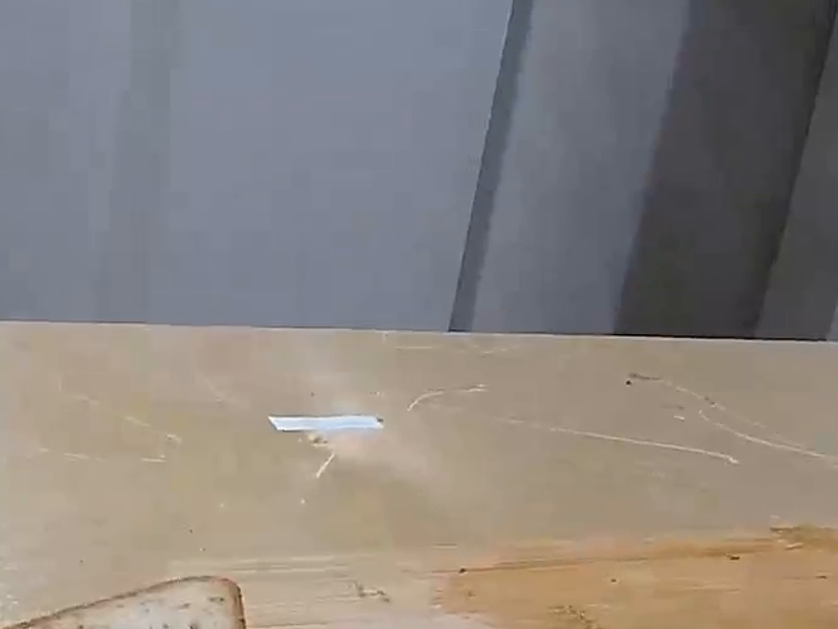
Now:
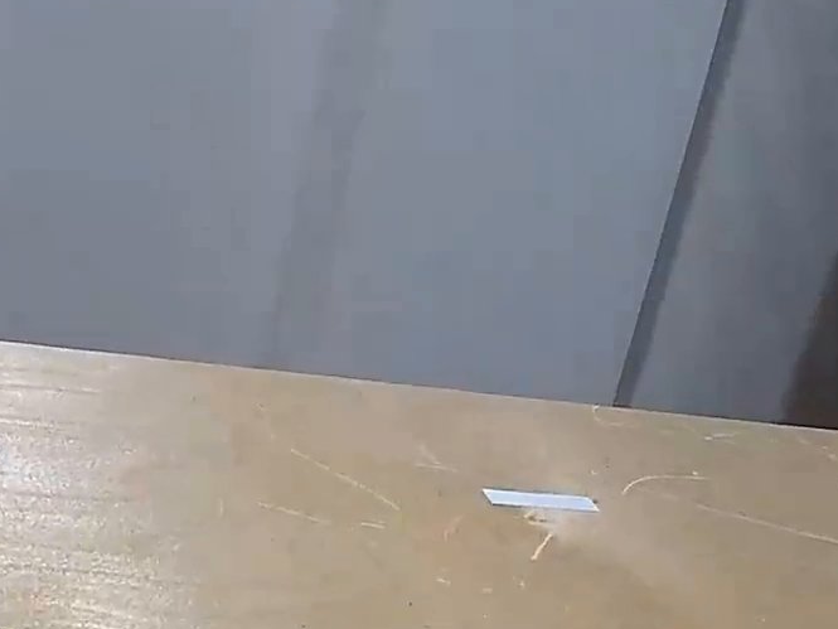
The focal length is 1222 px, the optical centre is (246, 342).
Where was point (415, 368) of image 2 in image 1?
[250, 323]
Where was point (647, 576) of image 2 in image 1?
[425, 485]
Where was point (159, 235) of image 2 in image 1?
out of view
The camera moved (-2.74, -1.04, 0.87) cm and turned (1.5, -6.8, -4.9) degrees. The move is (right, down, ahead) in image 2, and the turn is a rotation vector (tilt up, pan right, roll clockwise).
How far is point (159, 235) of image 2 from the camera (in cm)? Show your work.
In image 1: out of view, so can't triangulate
Depth ~ 183.4 cm
